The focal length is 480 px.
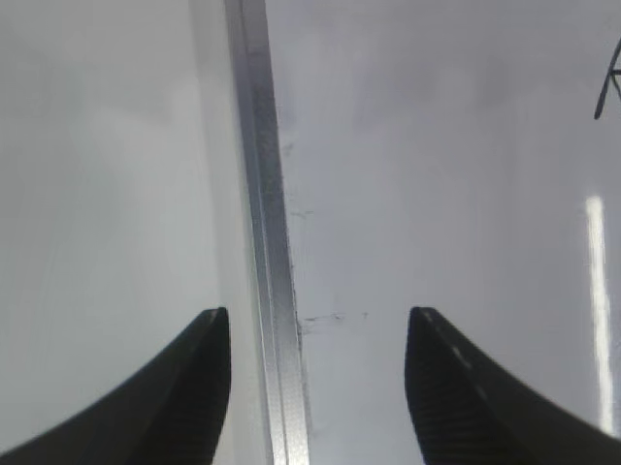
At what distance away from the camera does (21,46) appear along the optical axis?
0.196 meters

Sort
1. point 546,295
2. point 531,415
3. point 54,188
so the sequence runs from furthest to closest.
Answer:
point 546,295, point 54,188, point 531,415

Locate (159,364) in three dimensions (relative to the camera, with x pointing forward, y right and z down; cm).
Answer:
(8.9, -2.8, 2.7)

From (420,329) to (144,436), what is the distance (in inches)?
2.41

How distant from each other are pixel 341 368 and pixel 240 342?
48 millimetres

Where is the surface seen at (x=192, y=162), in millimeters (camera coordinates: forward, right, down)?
(209, -52, -24)

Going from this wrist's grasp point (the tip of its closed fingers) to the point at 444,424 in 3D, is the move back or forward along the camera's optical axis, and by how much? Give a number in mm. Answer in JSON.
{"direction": "back", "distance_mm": 29}

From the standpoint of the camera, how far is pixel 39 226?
197 mm

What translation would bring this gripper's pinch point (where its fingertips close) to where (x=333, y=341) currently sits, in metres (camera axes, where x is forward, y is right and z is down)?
(0.100, 0.008, 0.026)

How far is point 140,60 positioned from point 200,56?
25mm

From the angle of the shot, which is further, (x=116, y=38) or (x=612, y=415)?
(x=612, y=415)

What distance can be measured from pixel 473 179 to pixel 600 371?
0.123 metres

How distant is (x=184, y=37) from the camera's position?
0.209 meters

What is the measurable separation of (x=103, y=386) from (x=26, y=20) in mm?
154

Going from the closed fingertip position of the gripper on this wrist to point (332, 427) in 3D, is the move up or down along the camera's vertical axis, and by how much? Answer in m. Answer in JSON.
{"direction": "down", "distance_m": 0.066}

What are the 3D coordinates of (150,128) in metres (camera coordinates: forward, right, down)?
(0.206, -0.069, -0.038)

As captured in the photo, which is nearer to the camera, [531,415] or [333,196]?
[531,415]

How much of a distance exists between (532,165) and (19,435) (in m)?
0.261

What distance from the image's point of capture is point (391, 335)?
0.227 metres

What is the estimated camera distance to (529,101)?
0.792ft

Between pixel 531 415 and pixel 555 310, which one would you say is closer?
pixel 531 415

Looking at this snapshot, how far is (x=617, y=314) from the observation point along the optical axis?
0.253 meters

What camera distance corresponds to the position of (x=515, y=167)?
0.787 ft

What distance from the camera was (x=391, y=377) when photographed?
22.7 centimetres

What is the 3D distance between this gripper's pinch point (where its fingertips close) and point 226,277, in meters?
0.100

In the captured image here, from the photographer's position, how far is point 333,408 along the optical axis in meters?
0.221

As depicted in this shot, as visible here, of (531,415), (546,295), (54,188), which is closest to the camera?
(531,415)
